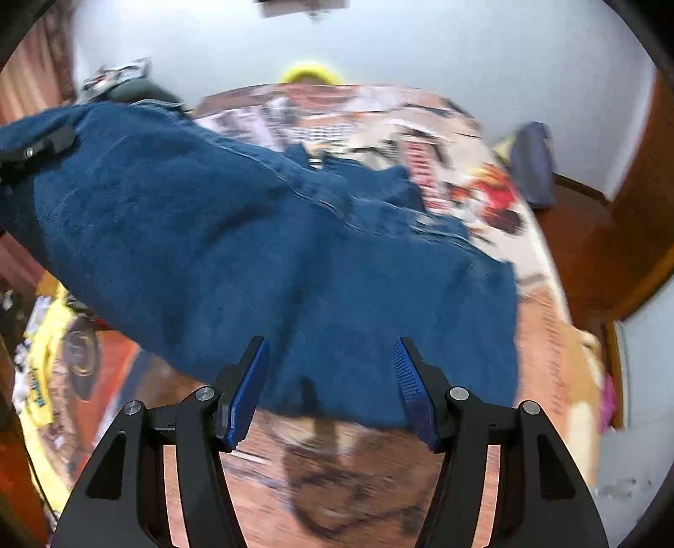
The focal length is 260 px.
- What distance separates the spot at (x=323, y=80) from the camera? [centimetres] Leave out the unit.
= 102.3
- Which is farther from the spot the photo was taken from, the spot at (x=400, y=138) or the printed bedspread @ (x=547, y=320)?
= spot at (x=400, y=138)
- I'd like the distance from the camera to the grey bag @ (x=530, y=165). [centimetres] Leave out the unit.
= 89.2
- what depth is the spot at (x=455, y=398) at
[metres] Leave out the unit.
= 0.069
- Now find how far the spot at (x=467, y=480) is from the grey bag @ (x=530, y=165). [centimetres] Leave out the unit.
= 141.9
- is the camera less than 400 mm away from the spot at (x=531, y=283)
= yes
